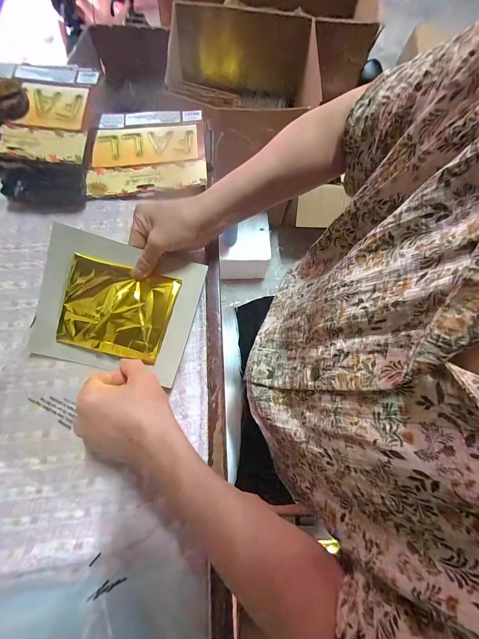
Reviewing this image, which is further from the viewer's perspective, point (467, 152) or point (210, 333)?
point (210, 333)

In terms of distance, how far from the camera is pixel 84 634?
0.260 metres

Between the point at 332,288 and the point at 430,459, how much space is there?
0.515 ft

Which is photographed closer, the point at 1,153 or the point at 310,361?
the point at 310,361

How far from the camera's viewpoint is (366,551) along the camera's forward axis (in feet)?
0.658

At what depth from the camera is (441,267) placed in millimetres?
178

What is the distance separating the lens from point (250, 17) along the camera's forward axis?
916mm

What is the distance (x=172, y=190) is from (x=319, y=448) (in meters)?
0.403

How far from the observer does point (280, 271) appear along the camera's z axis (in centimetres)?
121.3

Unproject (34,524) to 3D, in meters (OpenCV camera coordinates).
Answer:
(-0.230, 0.229, 0.299)

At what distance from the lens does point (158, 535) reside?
0.971 feet

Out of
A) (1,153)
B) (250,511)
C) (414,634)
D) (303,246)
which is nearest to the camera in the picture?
(414,634)

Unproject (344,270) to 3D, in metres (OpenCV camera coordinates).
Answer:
(0.102, -0.048, 0.260)

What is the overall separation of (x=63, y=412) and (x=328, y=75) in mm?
1541

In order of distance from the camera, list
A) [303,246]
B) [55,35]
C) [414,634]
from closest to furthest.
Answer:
[414,634] < [303,246] < [55,35]

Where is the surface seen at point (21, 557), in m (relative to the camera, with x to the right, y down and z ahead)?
(-0.234, 0.255, 0.285)

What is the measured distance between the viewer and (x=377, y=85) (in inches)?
10.70

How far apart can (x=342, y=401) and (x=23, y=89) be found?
2.041ft

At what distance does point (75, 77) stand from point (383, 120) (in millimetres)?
465

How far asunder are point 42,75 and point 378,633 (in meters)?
0.753

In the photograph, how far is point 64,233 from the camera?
0.325m

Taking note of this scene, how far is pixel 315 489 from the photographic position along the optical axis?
0.259 meters

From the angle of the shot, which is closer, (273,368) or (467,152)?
(467,152)
